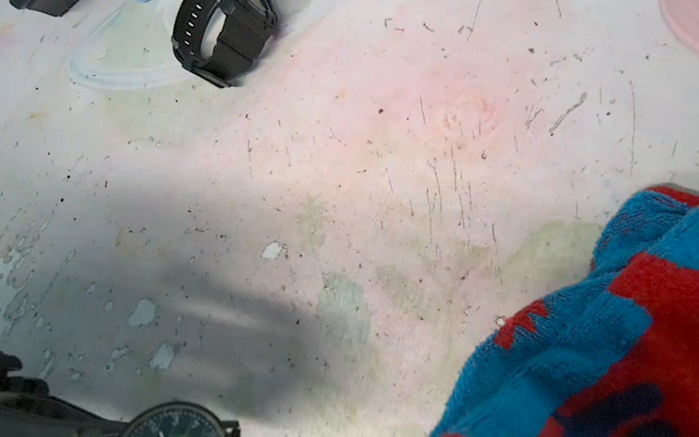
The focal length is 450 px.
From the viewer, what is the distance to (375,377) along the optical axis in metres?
0.236

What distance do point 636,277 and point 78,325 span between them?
351 millimetres

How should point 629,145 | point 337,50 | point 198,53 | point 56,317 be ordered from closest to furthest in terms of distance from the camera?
point 629,145
point 337,50
point 56,317
point 198,53

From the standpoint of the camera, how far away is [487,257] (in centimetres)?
23.3

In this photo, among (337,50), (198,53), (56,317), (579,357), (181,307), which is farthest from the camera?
(198,53)

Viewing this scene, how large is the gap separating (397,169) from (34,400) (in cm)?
20.0

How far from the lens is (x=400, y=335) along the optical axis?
0.238m

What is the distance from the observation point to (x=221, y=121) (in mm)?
351

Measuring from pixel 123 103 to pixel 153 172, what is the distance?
79 mm

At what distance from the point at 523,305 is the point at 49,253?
35.4cm

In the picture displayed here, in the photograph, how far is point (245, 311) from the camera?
0.285 meters

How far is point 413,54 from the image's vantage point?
0.990 ft

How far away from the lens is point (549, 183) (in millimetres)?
233

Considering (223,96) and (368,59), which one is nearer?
(368,59)

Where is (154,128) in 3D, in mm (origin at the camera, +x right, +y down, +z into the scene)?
(-146, -62, 378)

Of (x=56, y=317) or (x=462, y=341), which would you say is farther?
(x=56, y=317)

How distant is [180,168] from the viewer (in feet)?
1.153

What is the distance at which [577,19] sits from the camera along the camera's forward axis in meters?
0.261

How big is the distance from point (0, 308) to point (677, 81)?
482 millimetres

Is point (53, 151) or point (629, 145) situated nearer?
point (629, 145)

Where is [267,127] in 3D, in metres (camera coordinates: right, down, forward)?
(-0.054, -0.057, 0.331)

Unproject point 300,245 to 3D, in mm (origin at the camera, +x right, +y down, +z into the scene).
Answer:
(-28, 17, 286)

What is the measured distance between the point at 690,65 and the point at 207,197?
0.994ft
